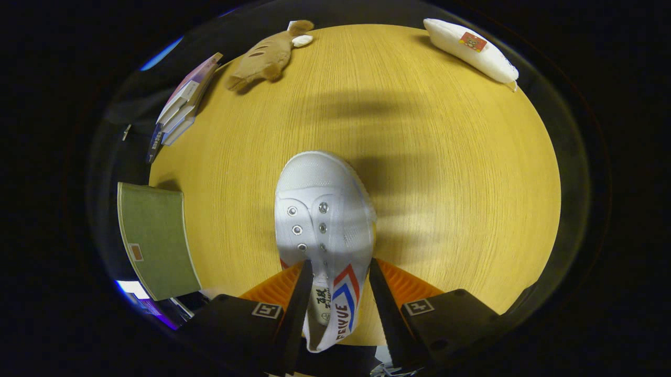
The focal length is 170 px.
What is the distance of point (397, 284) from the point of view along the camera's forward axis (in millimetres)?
95

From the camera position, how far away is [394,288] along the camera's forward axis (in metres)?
0.091

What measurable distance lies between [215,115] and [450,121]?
1.350 feet

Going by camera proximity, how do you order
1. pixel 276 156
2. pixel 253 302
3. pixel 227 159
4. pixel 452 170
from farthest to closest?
pixel 227 159 > pixel 276 156 > pixel 452 170 > pixel 253 302

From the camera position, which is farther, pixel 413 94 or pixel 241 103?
pixel 241 103

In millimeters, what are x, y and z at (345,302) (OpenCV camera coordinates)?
(4, 104, 119)

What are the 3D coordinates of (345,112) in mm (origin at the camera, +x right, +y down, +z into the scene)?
(5, -108, 176)

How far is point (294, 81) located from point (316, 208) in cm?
23.0

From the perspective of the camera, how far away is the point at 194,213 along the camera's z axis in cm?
24.7

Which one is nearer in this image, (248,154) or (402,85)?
(402,85)

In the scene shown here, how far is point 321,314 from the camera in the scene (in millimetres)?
128

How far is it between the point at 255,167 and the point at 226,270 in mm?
213

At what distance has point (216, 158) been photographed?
0.233 meters

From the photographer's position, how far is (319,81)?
189 mm

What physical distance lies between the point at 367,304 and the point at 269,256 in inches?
5.55

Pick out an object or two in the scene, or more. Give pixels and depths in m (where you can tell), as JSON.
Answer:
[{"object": "green book", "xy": [154, 239]}, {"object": "white canvas sneaker", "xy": [324, 220]}, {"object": "plush fish", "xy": [268, 55]}, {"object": "round wooden table", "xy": [445, 184], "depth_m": 0.145}, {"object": "white pouch", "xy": [468, 50]}]

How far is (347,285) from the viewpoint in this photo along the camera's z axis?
0.393ft

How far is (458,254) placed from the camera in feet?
0.448
